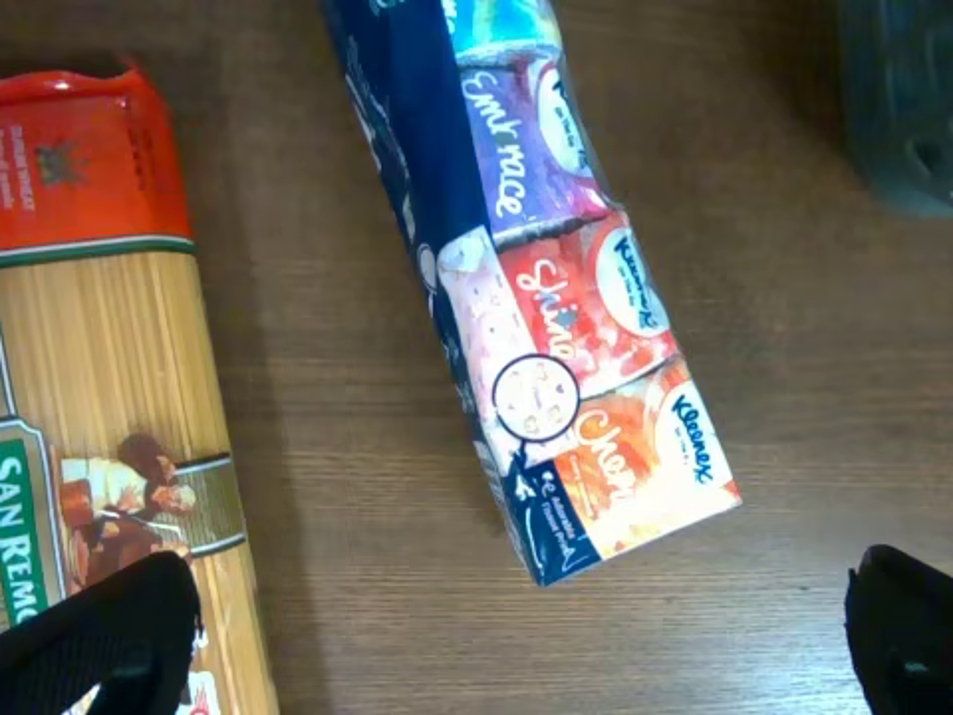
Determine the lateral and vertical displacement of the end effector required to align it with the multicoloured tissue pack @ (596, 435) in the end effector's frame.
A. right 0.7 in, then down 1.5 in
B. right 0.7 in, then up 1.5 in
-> A. right 0.7 in, then down 1.5 in
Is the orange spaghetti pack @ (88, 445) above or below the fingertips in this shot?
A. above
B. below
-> A. above
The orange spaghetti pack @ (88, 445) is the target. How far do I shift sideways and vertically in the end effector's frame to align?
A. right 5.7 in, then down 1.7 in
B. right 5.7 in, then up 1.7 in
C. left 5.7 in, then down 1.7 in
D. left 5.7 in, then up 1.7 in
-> C. left 5.7 in, then down 1.7 in
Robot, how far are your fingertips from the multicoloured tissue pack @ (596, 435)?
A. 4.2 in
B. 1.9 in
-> A. 4.2 in
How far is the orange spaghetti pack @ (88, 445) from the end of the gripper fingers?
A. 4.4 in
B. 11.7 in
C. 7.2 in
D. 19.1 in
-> C. 7.2 in
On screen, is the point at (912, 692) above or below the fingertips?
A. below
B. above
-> A. below
